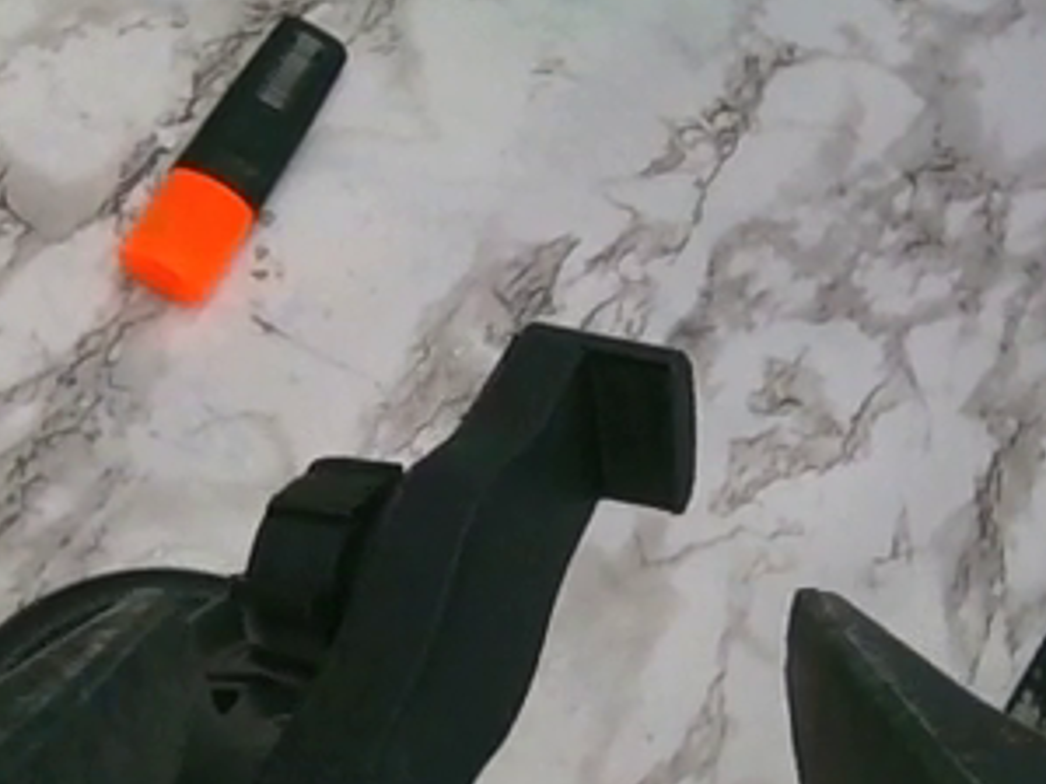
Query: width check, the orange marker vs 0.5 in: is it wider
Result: Yes.
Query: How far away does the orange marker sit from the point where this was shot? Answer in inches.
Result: 15.0 in.
